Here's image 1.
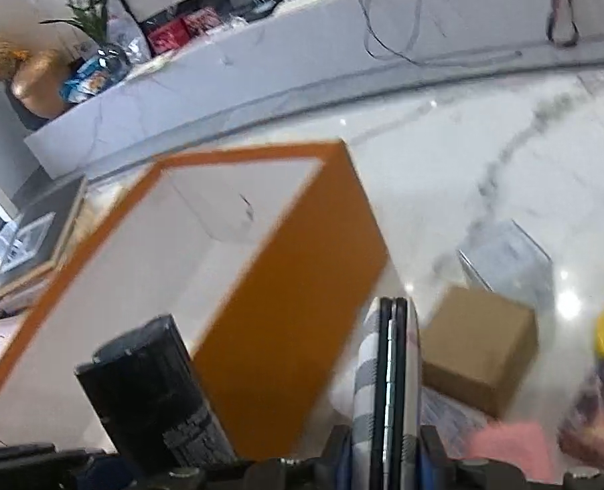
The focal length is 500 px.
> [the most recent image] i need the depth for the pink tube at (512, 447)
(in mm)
208
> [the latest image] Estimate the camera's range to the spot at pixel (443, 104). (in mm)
554
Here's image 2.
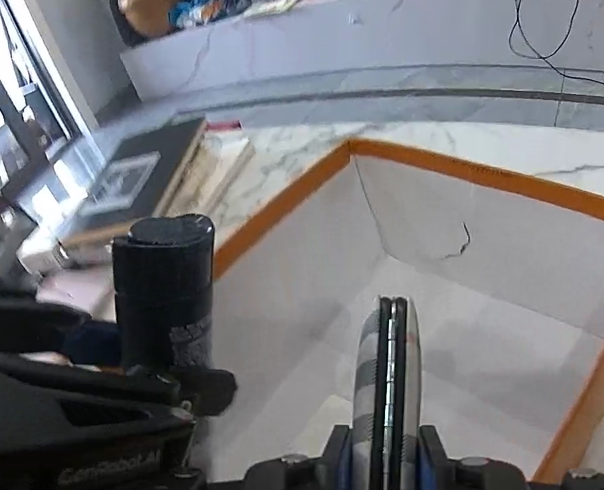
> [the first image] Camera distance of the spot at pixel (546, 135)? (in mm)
441
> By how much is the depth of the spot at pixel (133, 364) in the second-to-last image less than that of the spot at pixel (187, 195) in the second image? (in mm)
398
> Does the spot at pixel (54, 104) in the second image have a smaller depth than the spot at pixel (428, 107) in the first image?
No.
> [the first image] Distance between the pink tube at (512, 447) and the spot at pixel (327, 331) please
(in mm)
152
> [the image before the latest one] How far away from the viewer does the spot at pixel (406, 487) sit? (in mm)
103
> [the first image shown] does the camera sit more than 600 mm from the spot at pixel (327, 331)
No.
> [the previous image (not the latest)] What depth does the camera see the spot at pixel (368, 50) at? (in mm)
1658
